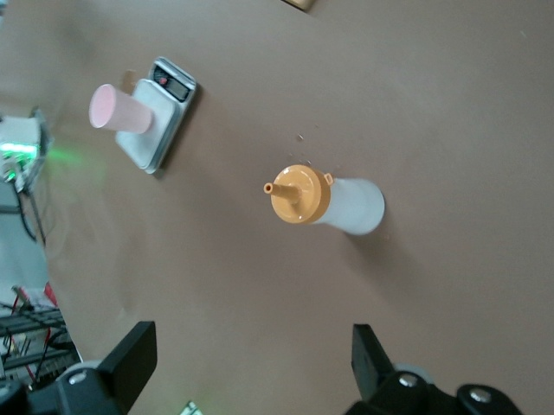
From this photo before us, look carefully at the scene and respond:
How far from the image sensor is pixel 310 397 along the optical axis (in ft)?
1.475

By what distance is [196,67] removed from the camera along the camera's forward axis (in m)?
0.633

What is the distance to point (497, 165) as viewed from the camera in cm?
35.0

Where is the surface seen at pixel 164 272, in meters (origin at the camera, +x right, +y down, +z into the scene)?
(-0.218, 0.122, 0.638)

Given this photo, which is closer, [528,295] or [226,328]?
[528,295]

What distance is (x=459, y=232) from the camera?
0.365 metres

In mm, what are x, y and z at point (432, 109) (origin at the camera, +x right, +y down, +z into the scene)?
(179, -117, 390)

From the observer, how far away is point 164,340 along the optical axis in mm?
627

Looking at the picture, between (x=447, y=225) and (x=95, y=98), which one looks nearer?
(x=447, y=225)

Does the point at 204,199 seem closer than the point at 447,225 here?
No

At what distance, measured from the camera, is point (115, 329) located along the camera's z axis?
71.9 centimetres

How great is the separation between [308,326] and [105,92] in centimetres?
51.6

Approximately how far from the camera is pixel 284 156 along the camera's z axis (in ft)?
1.649

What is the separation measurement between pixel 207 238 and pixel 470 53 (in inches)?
18.03

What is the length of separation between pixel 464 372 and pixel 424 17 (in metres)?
0.409

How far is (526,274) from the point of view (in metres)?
0.329

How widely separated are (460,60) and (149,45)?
24.83 inches

